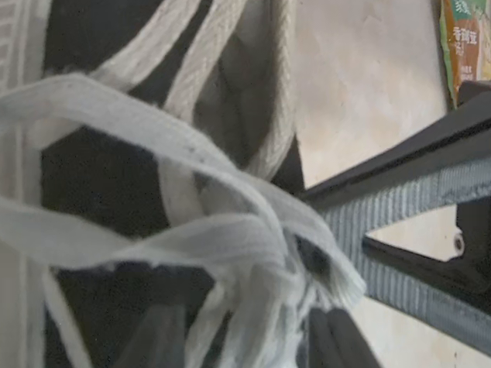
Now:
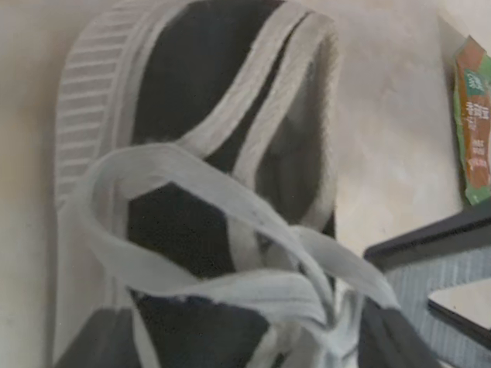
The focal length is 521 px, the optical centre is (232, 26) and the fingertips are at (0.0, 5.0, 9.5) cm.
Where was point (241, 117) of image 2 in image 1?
[175, 39]
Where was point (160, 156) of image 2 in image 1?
[64, 91]
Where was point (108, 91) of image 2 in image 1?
[11, 19]
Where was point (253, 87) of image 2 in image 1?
[190, 3]
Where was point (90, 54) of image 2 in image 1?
out of view
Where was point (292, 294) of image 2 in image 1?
[242, 240]
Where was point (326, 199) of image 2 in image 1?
[286, 131]
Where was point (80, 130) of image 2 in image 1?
out of view
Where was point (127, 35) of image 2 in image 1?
out of view
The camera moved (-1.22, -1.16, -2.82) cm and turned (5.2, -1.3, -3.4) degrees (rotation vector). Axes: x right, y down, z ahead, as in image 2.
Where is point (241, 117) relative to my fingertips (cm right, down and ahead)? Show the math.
Match in image 1: (175, 39)
Lens distortion: small
Without the rotation = (175, 39) rotated by (-5.2, 1.3, 3.4) degrees = (185, 83)
Shift in x = 185 - 241 = -56 px
Pixels from centre = 185 - 232 = -47 px
Depth = (focal length * move right - pixels from centre * move ahead) / shift = (521 * (-1.22) - (-47) * (-2.82)) / (-56) = (-635.62 - 132.54) / (-56) = -768.16 / (-56) = 13.7 cm
Right of the camera ≈ 0.2 cm
Down from the camera ≈ 2.2 cm
Offset = (right, down, depth) - fingertips = (0.2, 2.2, 13.7) - (0.0, 5.0, 9.5) = (0.2, -2.8, 4.2) cm
Is that point where the fingertips would close? no
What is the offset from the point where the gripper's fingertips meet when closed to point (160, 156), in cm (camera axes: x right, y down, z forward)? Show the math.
Match in image 1: (64, 91)
Lens distortion: small
Without the rotation = (64, 91) rotated by (-5.2, 1.3, 3.4) degrees = (70, 129)
Shift in x = 70 - 160 = -90 px
Pixels from centre = 70 - 232 = -162 px
Depth = (focal length * move right - pixels from centre * move ahead) / shift = (521 * (-1.22) - (-162) * (-2.82)) / (-90) = (-635.62 - 456.84) / (-90) = -1092.46 / (-90) = 12.1 cm
Right of the camera ≈ -1.7 cm
Down from the camera ≈ 2.8 cm
Offset = (right, down, depth) - fingertips = (-1.7, 2.8, 12.1) - (0.0, 5.0, 9.5) = (-1.7, -2.2, 2.6) cm
Is that point where the fingertips would close? no
